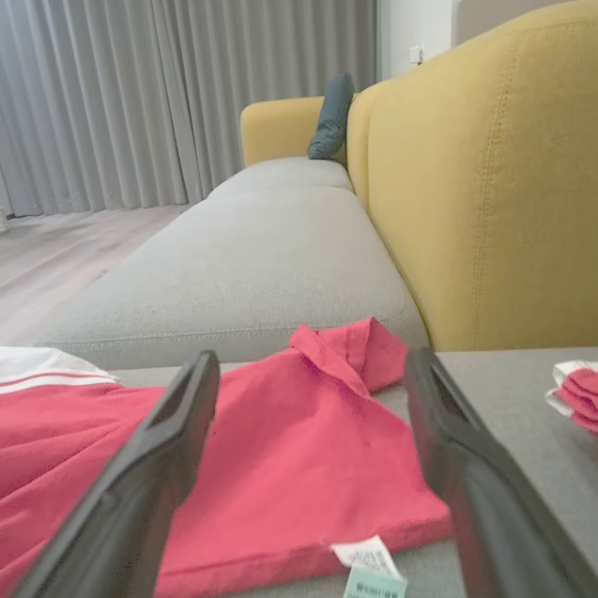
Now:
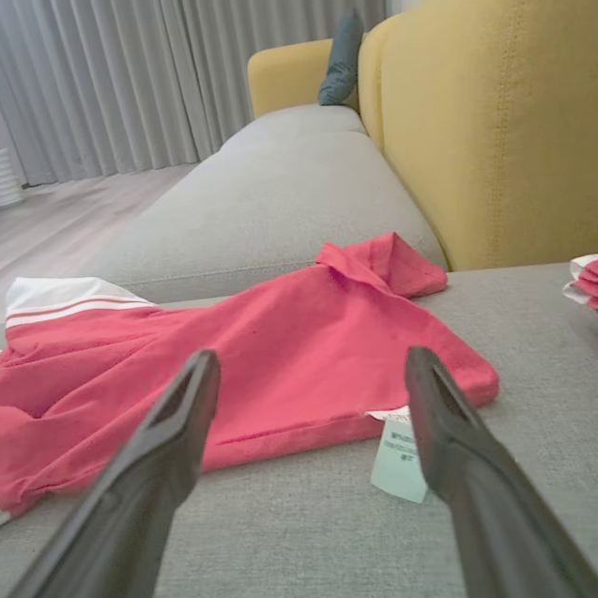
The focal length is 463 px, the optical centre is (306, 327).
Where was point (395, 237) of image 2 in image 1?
[373, 322]
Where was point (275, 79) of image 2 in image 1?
[266, 131]
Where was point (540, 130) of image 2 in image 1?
[521, 215]
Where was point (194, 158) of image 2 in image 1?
[184, 199]
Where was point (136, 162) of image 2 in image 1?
[125, 200]
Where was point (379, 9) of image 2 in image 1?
[370, 72]
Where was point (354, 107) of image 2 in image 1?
[342, 163]
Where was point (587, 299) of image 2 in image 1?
[570, 412]
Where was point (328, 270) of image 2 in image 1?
[300, 358]
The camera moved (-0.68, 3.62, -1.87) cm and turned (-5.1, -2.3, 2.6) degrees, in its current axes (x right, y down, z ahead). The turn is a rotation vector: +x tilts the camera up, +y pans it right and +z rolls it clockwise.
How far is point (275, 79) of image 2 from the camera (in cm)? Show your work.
Same point in image 1: (266, 131)
Lens distortion: small
Corrected for the turn = (266, 131) rotated by (5.1, 2.3, -2.6) degrees = (273, 83)
Shift in y = 83 - 79 = 4 px, too small to triangulate
Estimated depth ≈ 263.3 cm
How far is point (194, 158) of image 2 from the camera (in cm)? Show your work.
Same point in image 1: (184, 199)
Lens distortion: small
Corrected for the turn = (184, 199) rotated by (5.1, 2.3, -2.6) degrees = (194, 160)
Shift in y = 160 - 158 = 2 px, too small to triangulate
Estimated depth ≈ 375.1 cm
